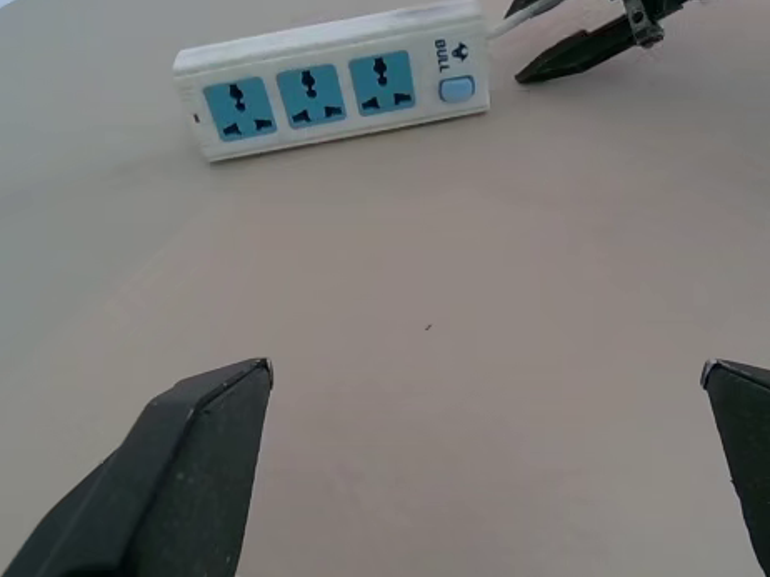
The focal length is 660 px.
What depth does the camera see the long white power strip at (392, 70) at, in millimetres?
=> The long white power strip at (392, 70) sits about 359 mm away.
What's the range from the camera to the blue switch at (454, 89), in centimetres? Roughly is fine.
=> 37 cm.
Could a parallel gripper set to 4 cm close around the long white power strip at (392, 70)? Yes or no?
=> No.
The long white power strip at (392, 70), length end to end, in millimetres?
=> 165 mm or so.
